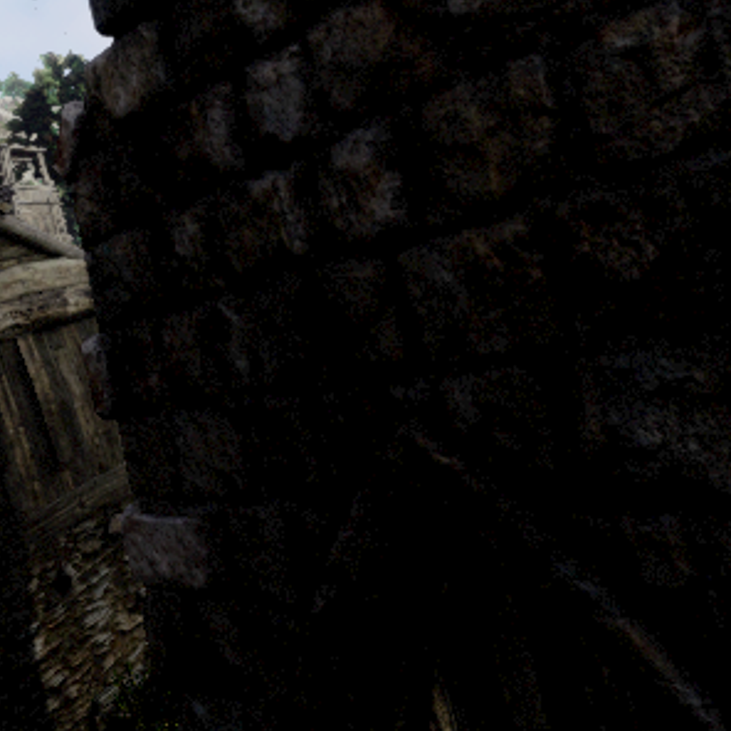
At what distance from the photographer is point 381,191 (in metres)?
2.53

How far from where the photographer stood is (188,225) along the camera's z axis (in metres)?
3.25

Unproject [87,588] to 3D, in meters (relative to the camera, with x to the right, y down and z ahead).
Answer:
(-3.43, 2.62, 10.29)

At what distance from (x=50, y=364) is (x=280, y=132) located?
8320mm

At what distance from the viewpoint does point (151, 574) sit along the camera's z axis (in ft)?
12.9

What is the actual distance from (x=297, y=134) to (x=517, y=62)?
91 cm

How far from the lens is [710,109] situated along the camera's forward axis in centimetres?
182

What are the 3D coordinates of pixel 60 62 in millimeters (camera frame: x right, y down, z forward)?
(-19238, -19034, 46092)

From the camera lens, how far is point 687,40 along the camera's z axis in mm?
1811

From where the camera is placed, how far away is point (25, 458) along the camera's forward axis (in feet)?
31.9

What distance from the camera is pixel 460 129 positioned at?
2.28m

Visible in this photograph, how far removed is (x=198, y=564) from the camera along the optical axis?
3.63 metres

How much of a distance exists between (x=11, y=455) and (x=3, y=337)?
4.61 ft

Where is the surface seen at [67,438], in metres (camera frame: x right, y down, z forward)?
(-3.74, 0.83, 10.11)

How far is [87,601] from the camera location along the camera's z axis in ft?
33.7
